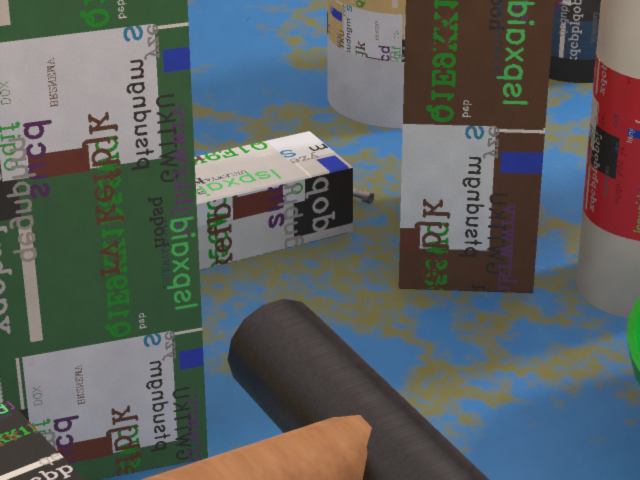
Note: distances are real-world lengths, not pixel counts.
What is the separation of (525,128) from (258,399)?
0.328 metres

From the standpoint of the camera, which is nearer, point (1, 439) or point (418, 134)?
point (1, 439)

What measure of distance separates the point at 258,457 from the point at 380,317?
14.53 inches

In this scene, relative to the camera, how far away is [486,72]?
2.243ft

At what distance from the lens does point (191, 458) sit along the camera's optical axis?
0.624 m

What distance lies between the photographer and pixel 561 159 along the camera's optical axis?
85.8 cm

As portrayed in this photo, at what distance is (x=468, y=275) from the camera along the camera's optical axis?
73.3 cm

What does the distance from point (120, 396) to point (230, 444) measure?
0.058 m

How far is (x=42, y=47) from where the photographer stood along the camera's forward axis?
1.724 ft

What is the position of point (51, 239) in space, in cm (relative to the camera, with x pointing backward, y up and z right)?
(-56.0, 0.0, -9.4)

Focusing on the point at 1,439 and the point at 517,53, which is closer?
the point at 1,439

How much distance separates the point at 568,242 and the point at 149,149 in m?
0.288

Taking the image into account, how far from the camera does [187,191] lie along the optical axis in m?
0.568

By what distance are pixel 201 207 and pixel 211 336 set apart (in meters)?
0.067

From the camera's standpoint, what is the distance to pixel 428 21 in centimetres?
67.4

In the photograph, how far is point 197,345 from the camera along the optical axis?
1.969ft

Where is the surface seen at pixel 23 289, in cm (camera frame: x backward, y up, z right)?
(-56.5, -1.7, -10.5)

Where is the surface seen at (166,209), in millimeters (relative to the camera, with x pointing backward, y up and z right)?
(-569, 11, -55)

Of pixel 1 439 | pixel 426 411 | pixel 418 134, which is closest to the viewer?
pixel 1 439

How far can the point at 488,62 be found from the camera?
2.236 ft

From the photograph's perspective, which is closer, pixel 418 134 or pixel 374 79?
pixel 418 134

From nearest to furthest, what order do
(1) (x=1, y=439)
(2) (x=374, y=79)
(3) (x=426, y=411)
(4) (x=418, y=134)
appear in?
(1) (x=1, y=439) → (3) (x=426, y=411) → (4) (x=418, y=134) → (2) (x=374, y=79)

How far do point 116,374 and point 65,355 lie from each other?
22 millimetres
